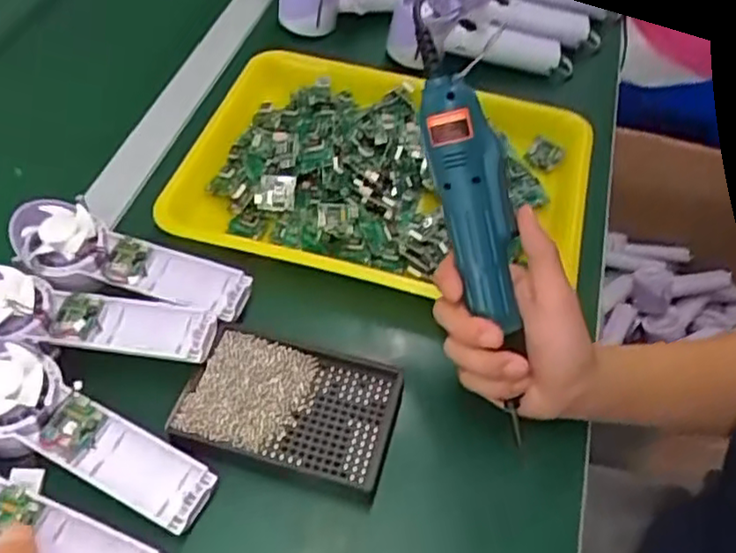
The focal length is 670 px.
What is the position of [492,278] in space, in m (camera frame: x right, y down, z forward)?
(0.076, 0.001, 0.410)

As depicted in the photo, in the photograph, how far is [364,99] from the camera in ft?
2.126

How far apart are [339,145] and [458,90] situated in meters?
0.206

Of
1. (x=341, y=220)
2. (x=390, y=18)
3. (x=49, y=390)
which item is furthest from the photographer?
(x=390, y=18)

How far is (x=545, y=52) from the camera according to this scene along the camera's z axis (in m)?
0.689

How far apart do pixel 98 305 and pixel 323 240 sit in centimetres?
17.2

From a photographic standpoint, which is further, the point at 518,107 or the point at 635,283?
the point at 635,283

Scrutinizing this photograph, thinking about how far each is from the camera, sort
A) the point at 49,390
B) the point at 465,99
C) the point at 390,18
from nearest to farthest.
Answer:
the point at 465,99 → the point at 49,390 → the point at 390,18

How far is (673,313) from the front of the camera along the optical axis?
3.652 ft

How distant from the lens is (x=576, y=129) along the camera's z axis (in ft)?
2.027

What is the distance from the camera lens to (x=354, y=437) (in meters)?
0.440

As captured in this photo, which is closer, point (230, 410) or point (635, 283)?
point (230, 410)

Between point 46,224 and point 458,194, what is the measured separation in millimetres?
305

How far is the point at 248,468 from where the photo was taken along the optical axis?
1.394ft

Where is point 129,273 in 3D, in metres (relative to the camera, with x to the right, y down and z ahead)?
(-0.174, -0.002, 0.488)

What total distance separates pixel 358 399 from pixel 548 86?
1.344ft

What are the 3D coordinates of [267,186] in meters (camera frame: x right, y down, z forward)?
(-0.084, -0.076, 0.560)

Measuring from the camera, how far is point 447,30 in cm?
67.3

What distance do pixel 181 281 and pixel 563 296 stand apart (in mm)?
275

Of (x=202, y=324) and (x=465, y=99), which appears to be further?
(x=202, y=324)

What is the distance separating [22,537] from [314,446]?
17.2 centimetres

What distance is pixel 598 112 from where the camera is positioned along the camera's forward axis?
703 mm

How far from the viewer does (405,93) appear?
2.095 ft
